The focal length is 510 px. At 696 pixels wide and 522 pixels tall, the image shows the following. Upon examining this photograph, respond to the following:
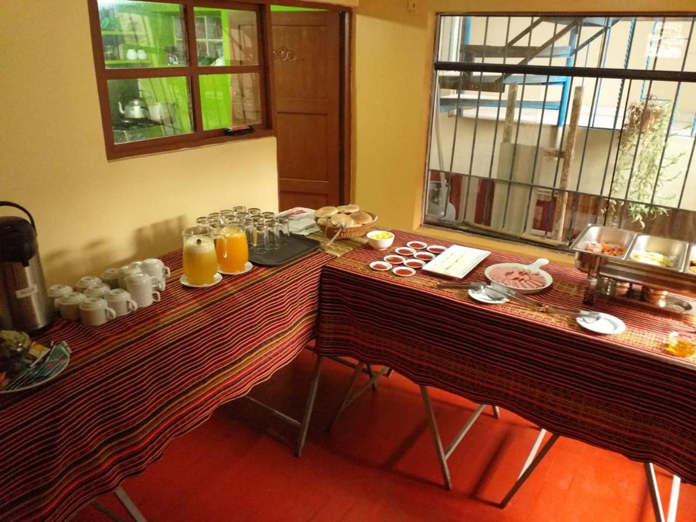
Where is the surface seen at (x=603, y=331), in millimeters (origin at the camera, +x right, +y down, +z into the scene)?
(787, 219, 1582)

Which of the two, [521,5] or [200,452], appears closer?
[200,452]

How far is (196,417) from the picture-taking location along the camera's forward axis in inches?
60.4

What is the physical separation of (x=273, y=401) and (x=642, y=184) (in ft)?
8.38

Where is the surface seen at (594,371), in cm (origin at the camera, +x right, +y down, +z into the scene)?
(76, 34, 158)

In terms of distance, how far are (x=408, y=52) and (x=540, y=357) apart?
2.31 m

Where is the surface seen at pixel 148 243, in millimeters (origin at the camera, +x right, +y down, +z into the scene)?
(-871, -75, 2238)

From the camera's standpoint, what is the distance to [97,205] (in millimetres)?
2012

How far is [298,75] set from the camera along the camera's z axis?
11.6 ft

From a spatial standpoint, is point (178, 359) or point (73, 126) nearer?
point (178, 359)

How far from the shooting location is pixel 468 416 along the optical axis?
2.48 meters

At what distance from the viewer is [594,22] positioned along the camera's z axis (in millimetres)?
3242

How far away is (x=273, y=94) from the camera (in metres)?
2.75

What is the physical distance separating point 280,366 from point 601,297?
1.17 meters

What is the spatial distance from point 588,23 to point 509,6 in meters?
0.72

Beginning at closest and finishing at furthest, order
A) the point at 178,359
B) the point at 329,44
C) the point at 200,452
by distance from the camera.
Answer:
the point at 178,359
the point at 200,452
the point at 329,44

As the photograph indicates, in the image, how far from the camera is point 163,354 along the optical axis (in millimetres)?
1511

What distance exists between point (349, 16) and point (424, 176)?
1.17 meters

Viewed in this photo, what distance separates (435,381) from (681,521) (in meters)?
1.08

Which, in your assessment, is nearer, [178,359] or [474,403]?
[178,359]

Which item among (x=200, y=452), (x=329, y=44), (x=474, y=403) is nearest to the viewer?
(x=200, y=452)

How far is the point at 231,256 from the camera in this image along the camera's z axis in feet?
6.53

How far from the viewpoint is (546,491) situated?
205cm
